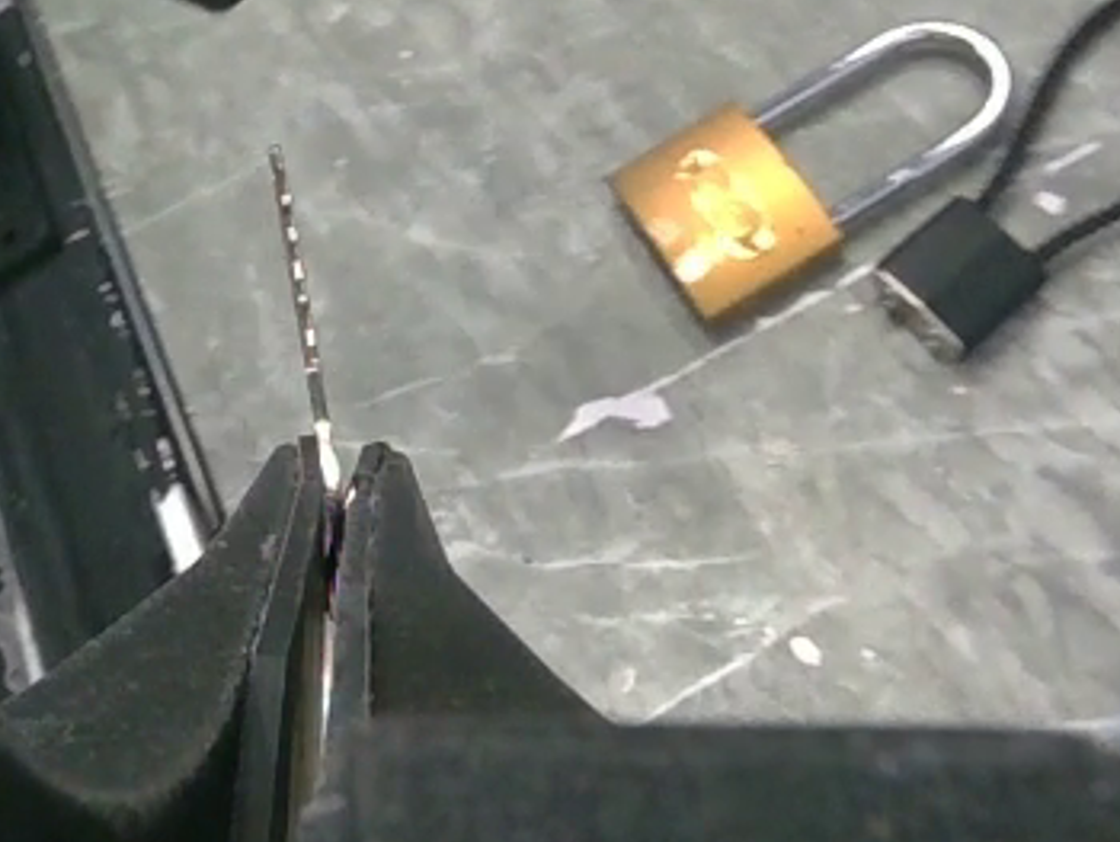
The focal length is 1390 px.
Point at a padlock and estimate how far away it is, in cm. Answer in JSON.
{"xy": [734, 219], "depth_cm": 40.0}
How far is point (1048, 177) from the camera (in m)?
0.389
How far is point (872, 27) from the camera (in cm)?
42.6
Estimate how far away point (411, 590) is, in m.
0.100
